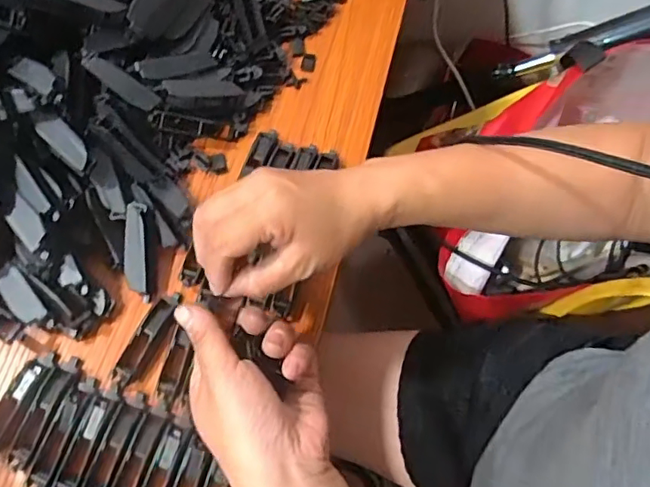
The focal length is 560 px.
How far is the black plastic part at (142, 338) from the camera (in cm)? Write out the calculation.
Opposite edges: (177, 294), (118, 390)
Actual span ≈ 8.2 cm
Span in pixels = sqrt((177 - 118)^2 + (390 - 294)^2) = 113 px
Depth = focal length * actual span / span in pixels = 560 * 8.2 / 113 = 40.6 cm
